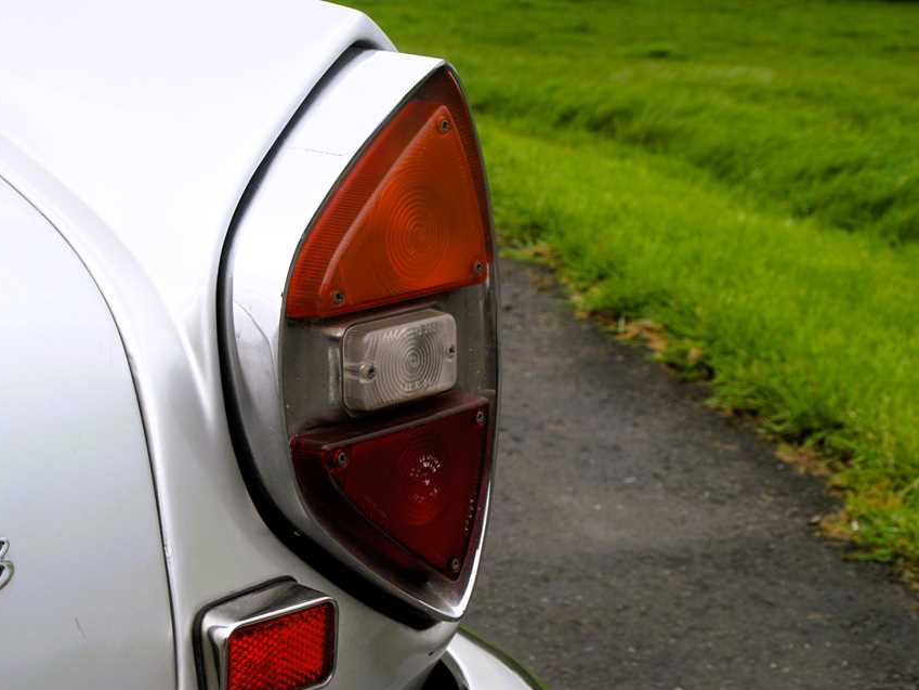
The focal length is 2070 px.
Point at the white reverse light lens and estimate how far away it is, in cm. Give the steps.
Location: (398, 360)
Opposite edges: (344, 382), (456, 335)
Apparent size = sqrt((456 - 344)**2 + (382 - 335)**2) = 121 px
True size ~ 6.2 cm
Distance = focal length * true size / apparent size = 2070 * 6.2 / 121 = 106.1 cm
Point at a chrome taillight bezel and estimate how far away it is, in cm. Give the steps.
Location: (311, 350)
Opposite edges: (341, 60), (363, 597)
Apparent size = sqrt((363 - 341)**2 + (597 - 60)**2) = 537 px
True size ~ 26.7 cm
Distance = focal length * true size / apparent size = 2070 * 26.7 / 537 = 102.9 cm
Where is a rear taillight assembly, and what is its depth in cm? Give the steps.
Location: (378, 352)
Opposite edges: (373, 582), (408, 92)
Apparent size = sqrt((408 - 373)**2 + (582 - 92)**2) = 491 px
True size ~ 25.2 cm
Distance = focal length * true size / apparent size = 2070 * 25.2 / 491 = 106.2 cm
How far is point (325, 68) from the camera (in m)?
1.070
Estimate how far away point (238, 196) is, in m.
1.021
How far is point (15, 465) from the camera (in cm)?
93.3
